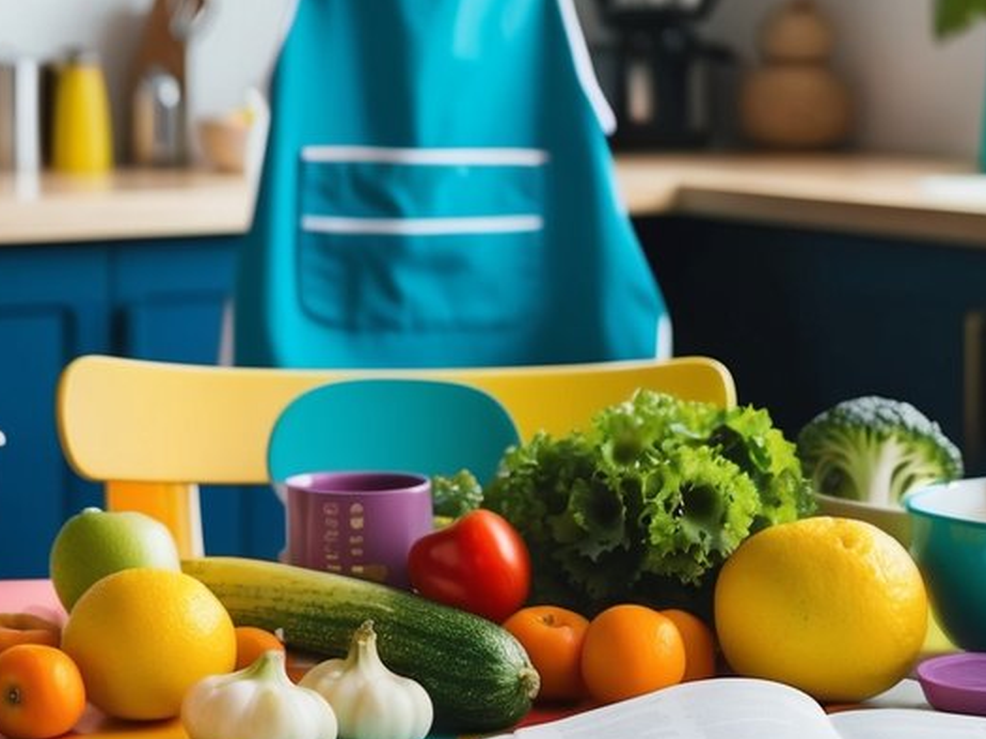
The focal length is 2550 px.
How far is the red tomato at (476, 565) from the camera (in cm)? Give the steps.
Edge pixels: (407, 565), (530, 565)
True span ~ 6.6 cm
Span in pixels = 530 - 407 = 123 px
Distance from the camera = focal length * true span / span in pixels = 2550 * 6.6 / 123 = 136.8 cm
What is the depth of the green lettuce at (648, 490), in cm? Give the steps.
Edge pixels: (483, 502), (816, 502)
True span ~ 18.1 cm
Span in pixels = 816 - 483 = 333 px
Distance from the camera = focal length * true span / span in pixels = 2550 * 18.1 / 333 = 138.6 cm
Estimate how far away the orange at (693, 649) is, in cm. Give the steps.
Edge pixels: (681, 609), (701, 680)
True span ~ 3.9 cm
Span in pixels = sqrt((701 - 681)**2 + (680 - 609)**2) = 74 px
Distance from the camera = focal length * true span / span in pixels = 2550 * 3.9 / 74 = 134.4 cm
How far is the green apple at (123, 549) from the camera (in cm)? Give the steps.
Edge pixels: (49, 576), (170, 531)
True span ~ 7.0 cm
Span in pixels = sqrt((170 - 49)**2 + (576 - 531)**2) = 129 px
Distance from the camera = focal length * true span / span in pixels = 2550 * 7.0 / 129 = 138.4 cm
